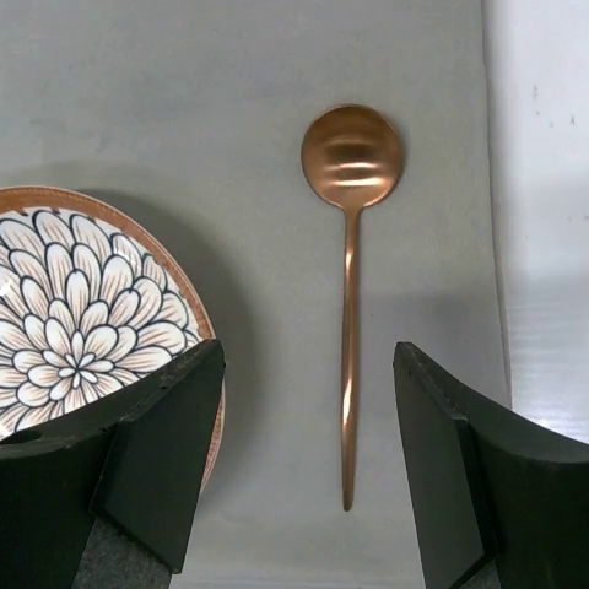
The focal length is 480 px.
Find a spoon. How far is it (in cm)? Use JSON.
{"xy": [347, 308], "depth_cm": 25.3}
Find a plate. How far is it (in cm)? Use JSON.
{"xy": [46, 308], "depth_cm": 27.9}
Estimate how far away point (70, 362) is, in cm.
27.9
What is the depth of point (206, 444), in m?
0.132
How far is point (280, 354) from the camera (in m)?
0.265
